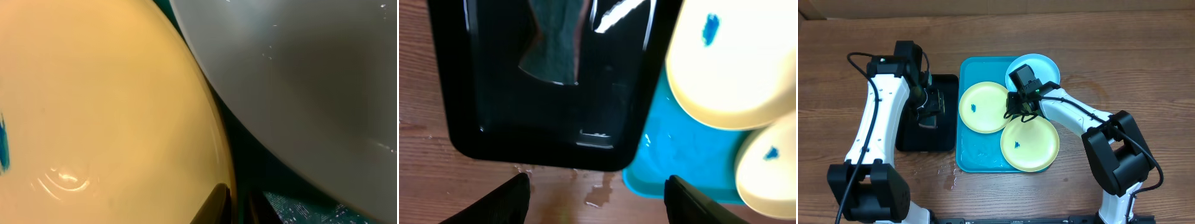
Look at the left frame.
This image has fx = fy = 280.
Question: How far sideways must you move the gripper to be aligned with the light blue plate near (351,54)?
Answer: 3.5 centimeters right.

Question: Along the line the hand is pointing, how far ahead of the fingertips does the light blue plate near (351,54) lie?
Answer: 1.0 centimeters.

